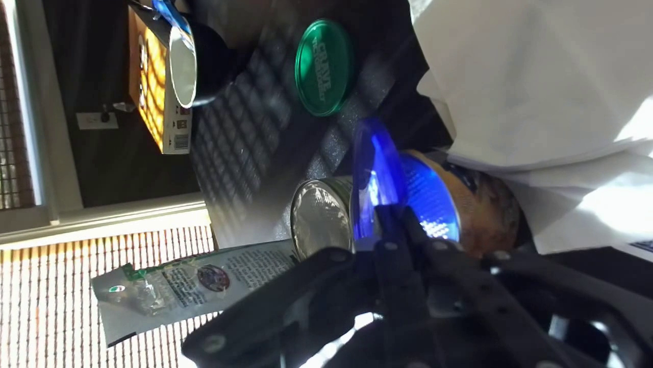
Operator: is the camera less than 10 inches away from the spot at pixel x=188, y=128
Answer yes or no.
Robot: no
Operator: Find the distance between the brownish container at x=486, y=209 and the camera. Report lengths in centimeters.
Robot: 20.1
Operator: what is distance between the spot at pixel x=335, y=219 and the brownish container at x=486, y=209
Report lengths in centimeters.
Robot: 11.1
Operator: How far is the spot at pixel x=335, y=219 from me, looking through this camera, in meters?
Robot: 0.277
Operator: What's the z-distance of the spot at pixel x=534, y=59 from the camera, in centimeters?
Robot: 19.5
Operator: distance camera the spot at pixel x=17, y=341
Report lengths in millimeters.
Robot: 968
